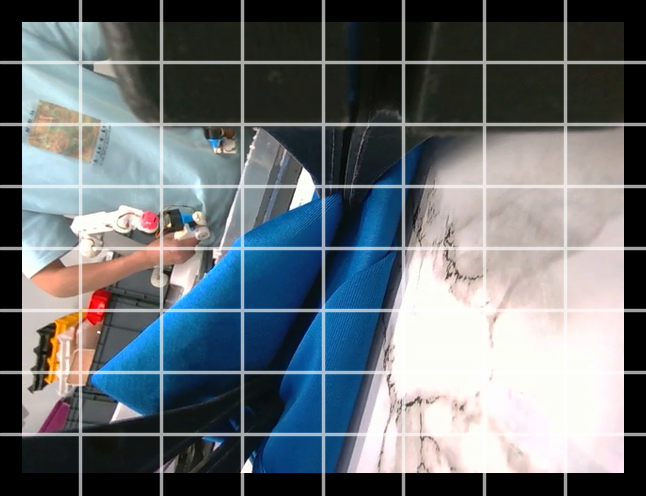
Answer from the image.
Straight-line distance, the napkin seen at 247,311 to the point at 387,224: 6.3 centimeters.
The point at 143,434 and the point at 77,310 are 272.6 centimeters apart.
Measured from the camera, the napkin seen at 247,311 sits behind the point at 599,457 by 8.9 centimeters.
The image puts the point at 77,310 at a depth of 233.8 centimeters.
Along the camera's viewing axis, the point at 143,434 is 10.2 centimeters out.
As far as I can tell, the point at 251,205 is 51.6 centimeters from the camera.
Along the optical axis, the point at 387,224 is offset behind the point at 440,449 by 3.6 centimeters.
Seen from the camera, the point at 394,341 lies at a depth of 10.1 centimeters.
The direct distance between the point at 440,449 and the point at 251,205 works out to 46.7 centimeters.
